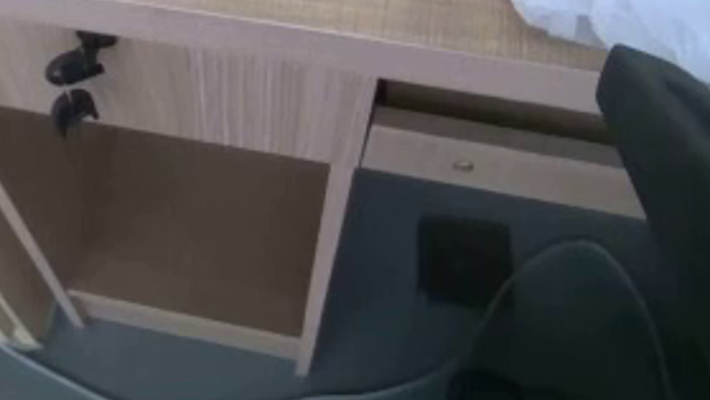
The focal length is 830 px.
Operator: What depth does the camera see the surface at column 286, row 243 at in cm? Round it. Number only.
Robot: 90
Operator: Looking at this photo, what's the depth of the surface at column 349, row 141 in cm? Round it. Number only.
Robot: 45
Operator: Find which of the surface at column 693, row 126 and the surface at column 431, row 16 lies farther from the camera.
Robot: surface at column 431, row 16
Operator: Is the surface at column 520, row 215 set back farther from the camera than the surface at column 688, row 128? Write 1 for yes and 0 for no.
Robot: 1
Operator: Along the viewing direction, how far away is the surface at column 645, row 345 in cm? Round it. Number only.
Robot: 103
